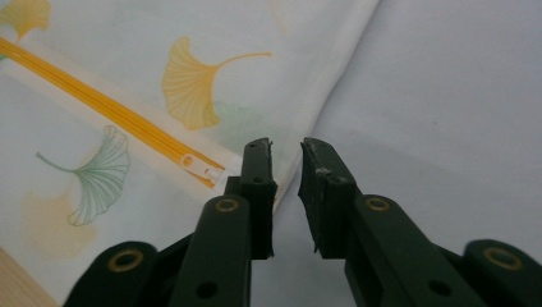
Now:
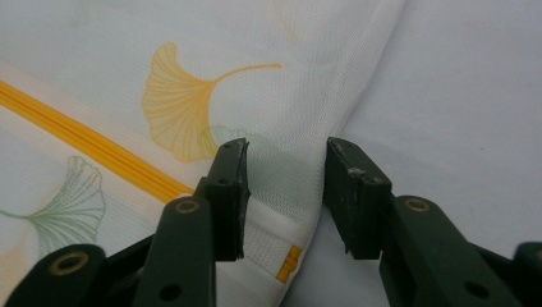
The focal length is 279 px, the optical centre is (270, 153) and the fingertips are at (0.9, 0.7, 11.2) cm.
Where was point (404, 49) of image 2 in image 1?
[377, 40]
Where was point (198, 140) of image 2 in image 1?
[203, 112]
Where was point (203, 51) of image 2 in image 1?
[210, 43]
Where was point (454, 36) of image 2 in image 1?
[421, 29]
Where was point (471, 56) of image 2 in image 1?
[433, 46]
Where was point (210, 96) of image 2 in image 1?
[213, 78]
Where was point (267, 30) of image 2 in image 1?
[262, 24]
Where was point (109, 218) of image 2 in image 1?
[132, 172]
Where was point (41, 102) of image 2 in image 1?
[85, 84]
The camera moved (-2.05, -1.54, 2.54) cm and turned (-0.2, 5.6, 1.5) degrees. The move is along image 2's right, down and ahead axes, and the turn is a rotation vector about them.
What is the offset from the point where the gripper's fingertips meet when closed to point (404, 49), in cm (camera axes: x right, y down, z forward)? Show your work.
In image 1: (377, 40)
Lens distortion: small
With the camera's turn undone = (377, 40) rotated by (0.2, -5.6, -1.5) degrees = (344, 40)
Parallax in x = 344 - 404 = -60 px
Pixels from centre = 344 - 270 = 74 px
Depth = (focal length * move right - pixels from centre * move ahead) / parallax = (279 * (-2.05) - 74 * 2.54) / (-60) = (-571.95 - 187.96) / (-60) = -759.91 / (-60) = 12.7 cm
Right of the camera = (x - centre x) * depth / focal length = (404 - 270) * 12.7 / 279 = 6.1 cm
Down from the camera = (y - centre y) * depth / focal length = (49 - 153) * 12.7 / 279 = -4.7 cm
Offset = (right, down, depth) - fingertips = (6.1, -4.7, 12.7) - (0.9, 0.7, 11.2) = (5.2, -5.4, 1.5) cm
Would the fingertips close on that exact spot? no
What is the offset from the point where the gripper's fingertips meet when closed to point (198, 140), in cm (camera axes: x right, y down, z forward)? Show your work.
In image 1: (203, 112)
Lens distortion: small
With the camera's turn undone = (203, 112) rotated by (0.2, -5.6, -1.5) degrees = (172, 112)
Parallax in y = 112 - 140 = -28 px
Pixels from centre = 112 - 153 = -41 px
Depth = (focal length * move down - pixels from centre * move ahead) / parallax = (279 * (-1.54) - (-41) * 2.54) / (-28) = (-429.66 - (-104.14)) / (-28) = -325.52 / (-28) = 11.6 cm
Right of the camera = (x - centre x) * depth / focal length = (198 - 270) * 11.6 / 279 = -3.0 cm
Down from the camera = (y - centre y) * depth / focal length = (140 - 153) * 11.6 / 279 = -0.5 cm
Offset = (right, down, depth) - fingertips = (-3.0, -0.5, 11.6) - (0.9, 0.7, 11.2) = (-3.9, -1.2, 0.4) cm
Would the fingertips close on that exact spot? maybe
